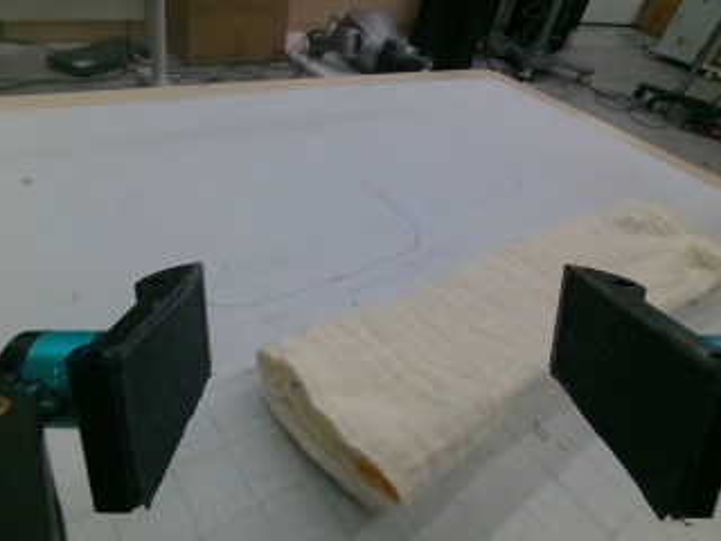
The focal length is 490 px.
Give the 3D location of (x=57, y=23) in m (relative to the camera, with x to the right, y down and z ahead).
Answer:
(-1.303, -1.061, 2.018)

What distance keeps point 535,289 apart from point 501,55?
3.518 m

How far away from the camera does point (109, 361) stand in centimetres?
6.3

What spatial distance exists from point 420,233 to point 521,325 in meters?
0.095

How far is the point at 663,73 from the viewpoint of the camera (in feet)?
13.201

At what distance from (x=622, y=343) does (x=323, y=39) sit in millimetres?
2639

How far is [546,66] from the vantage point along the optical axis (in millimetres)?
3287

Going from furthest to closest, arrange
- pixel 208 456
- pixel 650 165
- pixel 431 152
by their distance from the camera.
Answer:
pixel 650 165, pixel 431 152, pixel 208 456

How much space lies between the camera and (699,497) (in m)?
0.068

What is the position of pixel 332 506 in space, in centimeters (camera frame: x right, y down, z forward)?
(-0.9, 7.7, 16.0)

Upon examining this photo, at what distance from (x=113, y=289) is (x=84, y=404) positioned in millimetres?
164

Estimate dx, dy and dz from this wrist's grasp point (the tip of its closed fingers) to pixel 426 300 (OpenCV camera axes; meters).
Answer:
(0.027, 0.006, 0.111)

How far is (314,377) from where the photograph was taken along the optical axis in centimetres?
17.1

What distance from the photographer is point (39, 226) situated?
232 millimetres

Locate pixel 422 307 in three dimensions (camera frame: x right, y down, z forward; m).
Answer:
(0.027, 0.017, 0.220)

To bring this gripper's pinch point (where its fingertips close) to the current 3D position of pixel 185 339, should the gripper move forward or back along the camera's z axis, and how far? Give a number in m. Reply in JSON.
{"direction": "back", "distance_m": 0.028}

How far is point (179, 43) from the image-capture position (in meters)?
2.173

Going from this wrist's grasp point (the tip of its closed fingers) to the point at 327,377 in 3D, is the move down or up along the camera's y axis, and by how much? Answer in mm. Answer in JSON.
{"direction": "down", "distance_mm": 30}

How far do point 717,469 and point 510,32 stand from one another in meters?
3.959

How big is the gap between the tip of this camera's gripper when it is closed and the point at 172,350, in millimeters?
49

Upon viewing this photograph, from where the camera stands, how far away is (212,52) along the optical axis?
2.217 metres

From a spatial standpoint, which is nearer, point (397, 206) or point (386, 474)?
point (386, 474)

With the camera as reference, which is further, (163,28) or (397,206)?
(163,28)

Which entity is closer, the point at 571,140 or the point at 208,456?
the point at 208,456

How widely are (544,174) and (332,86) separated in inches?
8.42

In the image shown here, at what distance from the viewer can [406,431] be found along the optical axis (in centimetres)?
15.7

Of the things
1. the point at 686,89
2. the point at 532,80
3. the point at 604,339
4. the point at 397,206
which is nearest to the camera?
the point at 604,339
